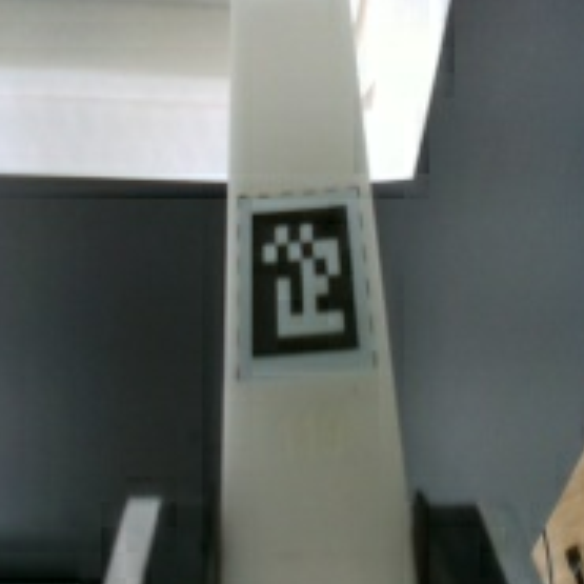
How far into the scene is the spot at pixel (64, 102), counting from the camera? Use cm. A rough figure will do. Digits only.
18
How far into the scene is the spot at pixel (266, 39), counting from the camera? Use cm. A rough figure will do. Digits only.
10
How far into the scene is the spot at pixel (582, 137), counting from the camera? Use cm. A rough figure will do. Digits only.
23
